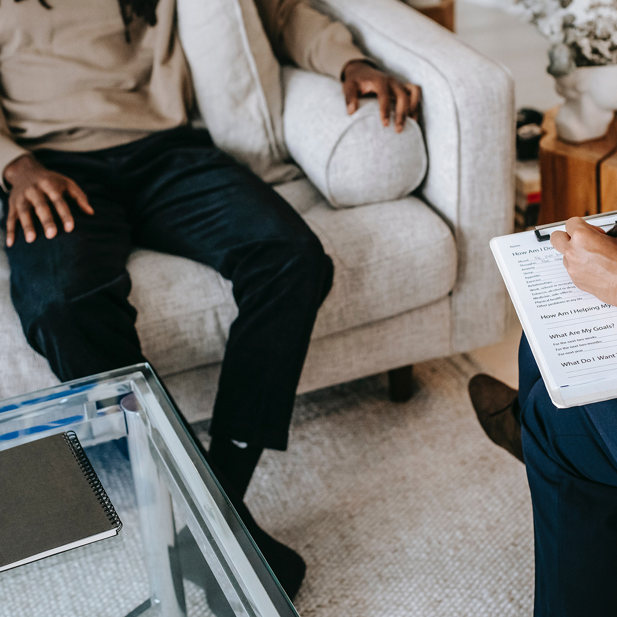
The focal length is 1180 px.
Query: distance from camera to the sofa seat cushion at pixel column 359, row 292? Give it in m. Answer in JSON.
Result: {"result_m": 2.0}
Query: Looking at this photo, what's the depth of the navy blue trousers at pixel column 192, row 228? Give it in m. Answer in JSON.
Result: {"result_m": 2.0}
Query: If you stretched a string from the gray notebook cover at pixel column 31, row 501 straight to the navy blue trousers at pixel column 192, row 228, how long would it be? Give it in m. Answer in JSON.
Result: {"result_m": 0.7}
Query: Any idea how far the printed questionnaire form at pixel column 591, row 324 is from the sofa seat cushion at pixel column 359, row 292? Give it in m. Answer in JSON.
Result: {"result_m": 0.6}
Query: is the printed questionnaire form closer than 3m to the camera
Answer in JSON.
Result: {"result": true}
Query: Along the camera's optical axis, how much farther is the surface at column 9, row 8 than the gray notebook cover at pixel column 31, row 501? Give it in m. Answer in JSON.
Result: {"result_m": 0.6}
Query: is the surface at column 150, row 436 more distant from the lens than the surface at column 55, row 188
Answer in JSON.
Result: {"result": false}
